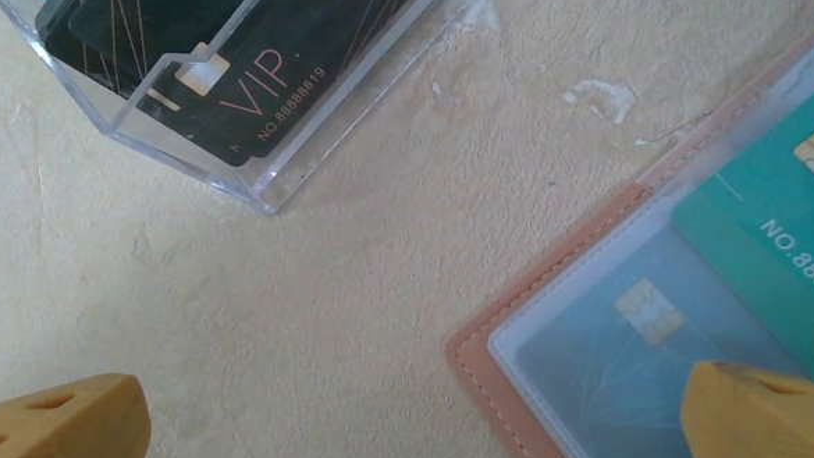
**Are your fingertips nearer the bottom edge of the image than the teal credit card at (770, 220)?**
Yes.

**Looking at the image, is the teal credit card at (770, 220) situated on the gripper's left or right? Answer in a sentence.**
The lateral correction needed for the teal credit card at (770, 220) is to the right.

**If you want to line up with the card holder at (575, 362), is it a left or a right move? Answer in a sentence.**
To center on the card holder at (575, 362), the arm must translate right.

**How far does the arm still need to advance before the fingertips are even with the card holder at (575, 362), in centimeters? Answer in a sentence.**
Only counting the approach direction, the card holder at (575, 362) is forward of the fingertip plane by 2 centimeters.

